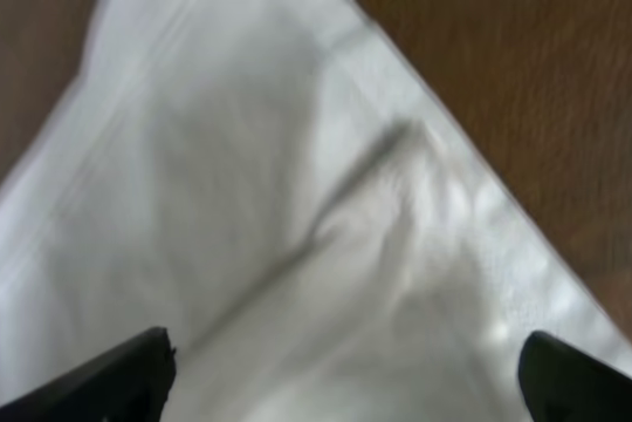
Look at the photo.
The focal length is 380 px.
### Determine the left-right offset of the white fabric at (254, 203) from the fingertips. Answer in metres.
left by 0.041

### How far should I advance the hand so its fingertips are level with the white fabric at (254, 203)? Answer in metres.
0.083

